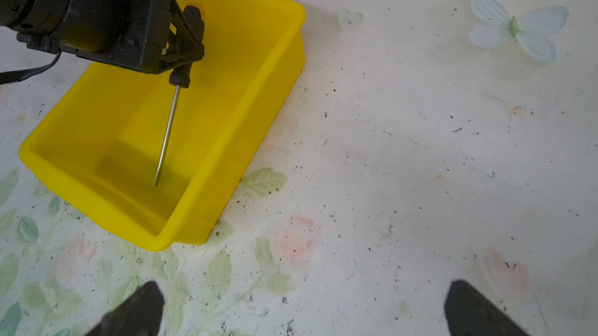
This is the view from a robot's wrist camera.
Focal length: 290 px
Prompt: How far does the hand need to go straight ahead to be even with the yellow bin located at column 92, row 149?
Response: 21.2 centimetres

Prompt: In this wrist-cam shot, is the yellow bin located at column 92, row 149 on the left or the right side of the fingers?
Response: left

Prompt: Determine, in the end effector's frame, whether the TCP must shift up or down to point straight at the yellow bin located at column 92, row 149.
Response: down

